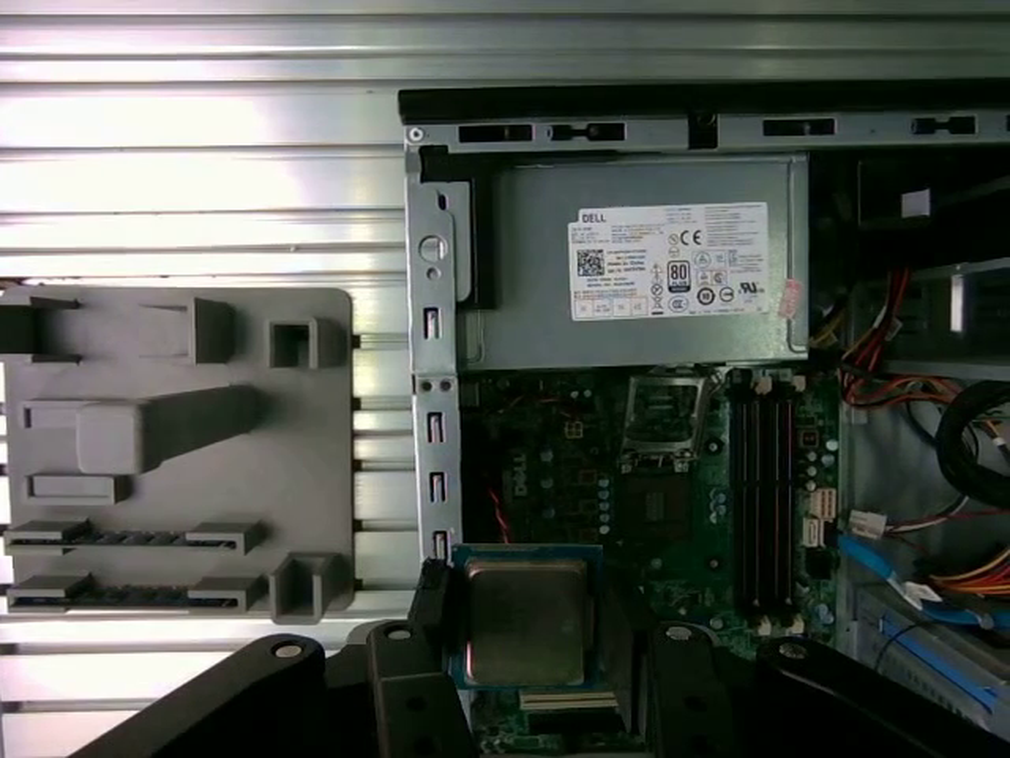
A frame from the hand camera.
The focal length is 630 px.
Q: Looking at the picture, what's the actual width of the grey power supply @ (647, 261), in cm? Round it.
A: Approx. 8 cm.
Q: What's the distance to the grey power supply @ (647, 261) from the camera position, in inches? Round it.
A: Approx. 9 in.
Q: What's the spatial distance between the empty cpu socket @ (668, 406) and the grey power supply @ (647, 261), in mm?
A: Approx. 165 mm.
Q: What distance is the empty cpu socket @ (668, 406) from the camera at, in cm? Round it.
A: Approx. 39 cm.
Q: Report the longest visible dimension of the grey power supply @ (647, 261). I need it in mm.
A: Approx. 121 mm.
